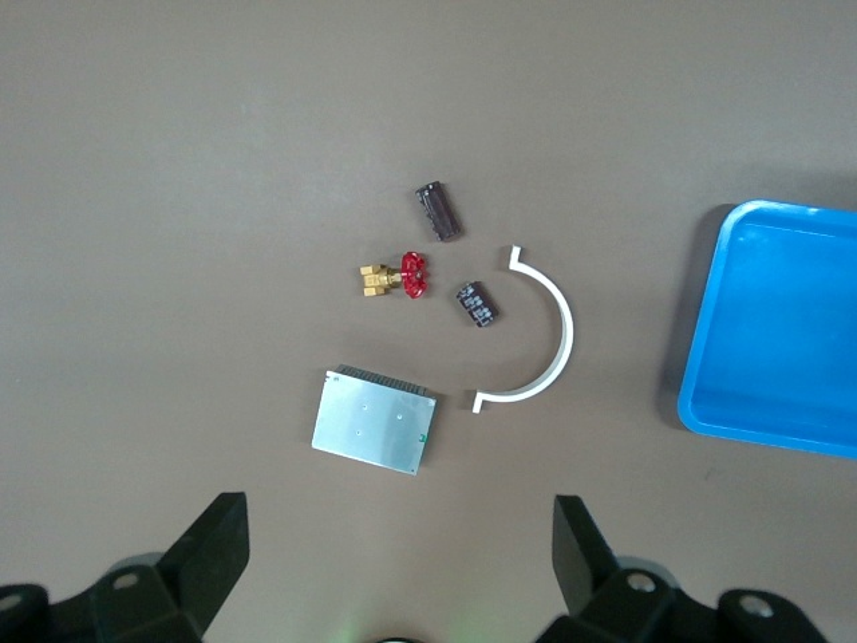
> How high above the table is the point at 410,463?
3.6 cm.
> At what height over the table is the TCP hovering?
45.7 cm.
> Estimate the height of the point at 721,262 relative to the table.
2.7 cm.
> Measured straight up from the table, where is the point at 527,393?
2.2 cm.
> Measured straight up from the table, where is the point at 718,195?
0.0 cm.
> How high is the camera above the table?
60.6 cm.
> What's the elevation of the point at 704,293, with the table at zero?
2.0 cm.
